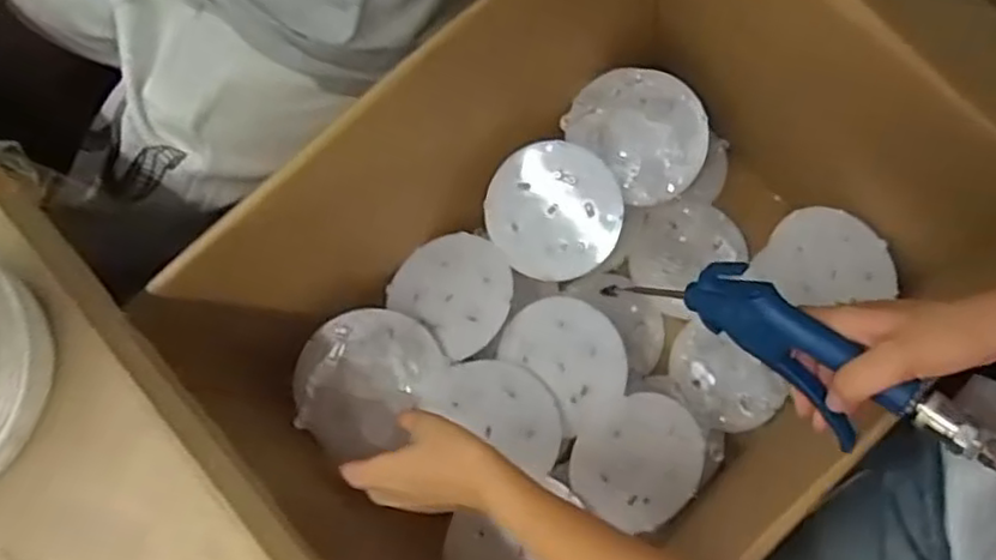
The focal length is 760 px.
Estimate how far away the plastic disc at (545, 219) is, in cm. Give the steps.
Opposite edges: (557, 138), (556, 282)
Physical size ≈ 13.9 cm
Size in pixels = √((557 - 556)² + (282 - 138)²) = 144 px
Depth = focal length × physical size / size in pixels = 760 × 13.9 / 144 = 73.4 cm
